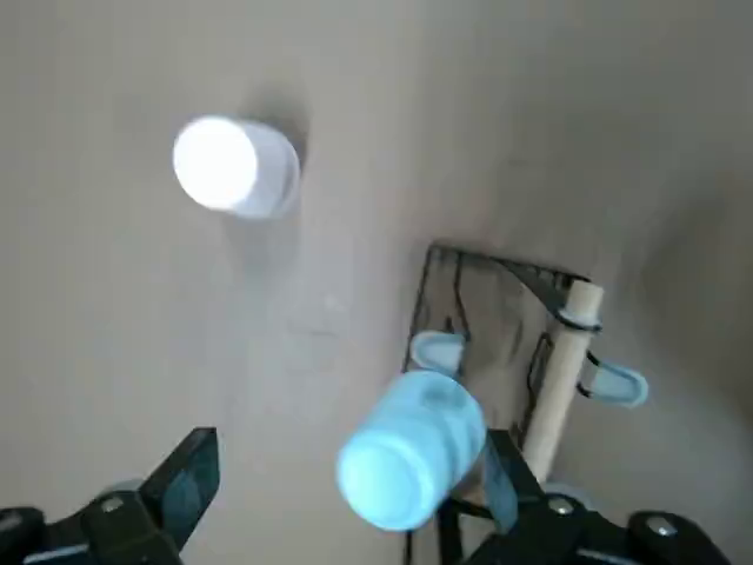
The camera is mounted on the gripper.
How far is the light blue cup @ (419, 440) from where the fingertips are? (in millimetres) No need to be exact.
40
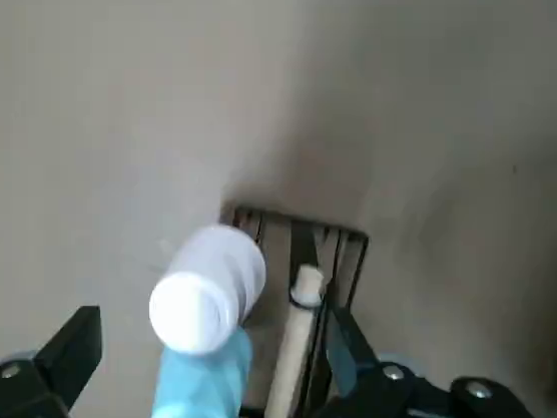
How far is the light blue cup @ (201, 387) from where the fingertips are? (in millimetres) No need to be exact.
137
